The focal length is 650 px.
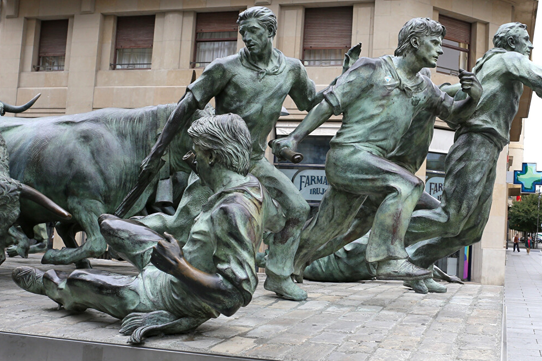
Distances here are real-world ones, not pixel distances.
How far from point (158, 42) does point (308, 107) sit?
12767 millimetres

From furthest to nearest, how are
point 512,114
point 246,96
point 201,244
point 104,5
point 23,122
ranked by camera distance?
point 104,5
point 23,122
point 512,114
point 246,96
point 201,244

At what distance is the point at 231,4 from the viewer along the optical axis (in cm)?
1641

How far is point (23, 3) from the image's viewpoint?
18.0 metres

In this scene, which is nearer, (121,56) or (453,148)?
(453,148)

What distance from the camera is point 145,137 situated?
19.8 ft

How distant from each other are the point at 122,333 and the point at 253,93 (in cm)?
210

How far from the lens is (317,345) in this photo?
3081 mm

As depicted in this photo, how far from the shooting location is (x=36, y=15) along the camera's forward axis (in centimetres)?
1790

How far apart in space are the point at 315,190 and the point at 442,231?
992cm

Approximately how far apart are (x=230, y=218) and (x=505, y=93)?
336cm

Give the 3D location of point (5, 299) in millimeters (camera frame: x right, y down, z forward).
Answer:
(-1766, 793, 4316)

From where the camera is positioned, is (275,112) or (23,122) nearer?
(275,112)

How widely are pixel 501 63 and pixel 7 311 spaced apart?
13.6ft

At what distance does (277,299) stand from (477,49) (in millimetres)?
13200

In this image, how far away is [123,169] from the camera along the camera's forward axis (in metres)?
5.96

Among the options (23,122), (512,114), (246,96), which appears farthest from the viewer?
(23,122)

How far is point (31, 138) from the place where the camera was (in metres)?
6.13

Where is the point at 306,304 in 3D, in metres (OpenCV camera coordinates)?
(0.25, 0.87, 4.58)

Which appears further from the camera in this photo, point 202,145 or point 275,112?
point 275,112

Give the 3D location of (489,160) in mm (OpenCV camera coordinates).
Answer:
(1793, -165, 5388)

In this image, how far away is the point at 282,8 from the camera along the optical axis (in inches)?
634

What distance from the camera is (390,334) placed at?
347 centimetres
